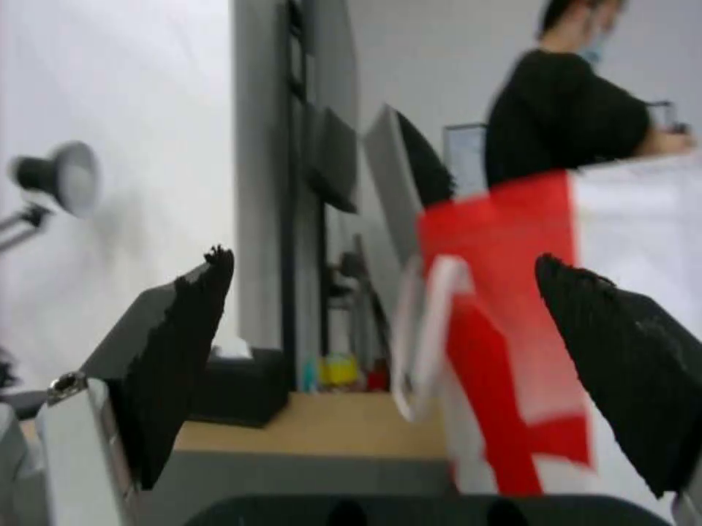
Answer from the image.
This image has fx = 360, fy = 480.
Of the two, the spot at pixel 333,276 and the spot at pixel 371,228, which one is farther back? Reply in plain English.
From the camera's viewpoint, the farther of the spot at pixel 333,276 and the spot at pixel 371,228 is the spot at pixel 371,228.

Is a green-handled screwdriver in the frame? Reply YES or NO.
NO

